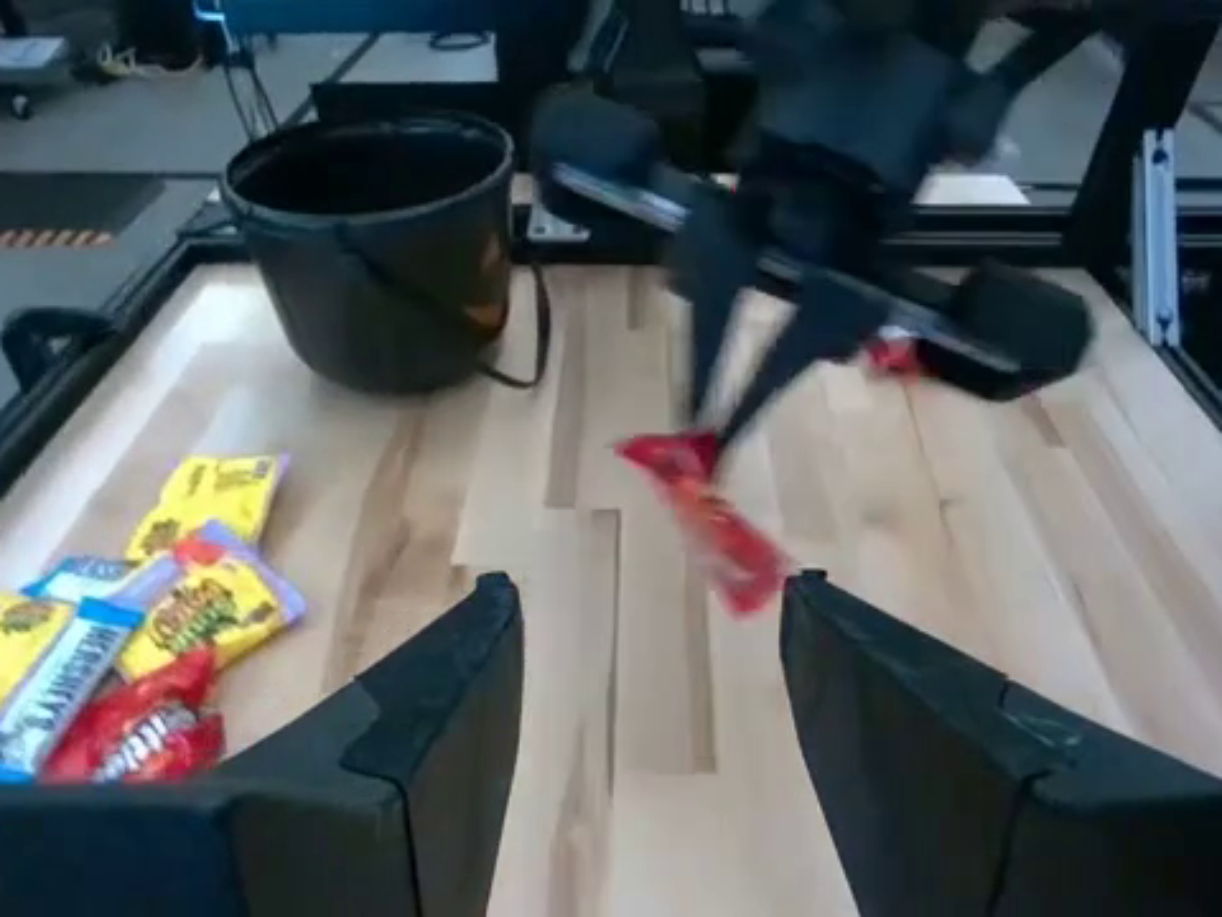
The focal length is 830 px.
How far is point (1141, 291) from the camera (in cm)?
57.9
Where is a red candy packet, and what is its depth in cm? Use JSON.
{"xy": [146, 734], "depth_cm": 33.9}
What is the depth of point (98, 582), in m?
0.412
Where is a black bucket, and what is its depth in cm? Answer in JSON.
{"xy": [406, 276], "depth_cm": 46.2}
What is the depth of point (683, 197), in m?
0.280
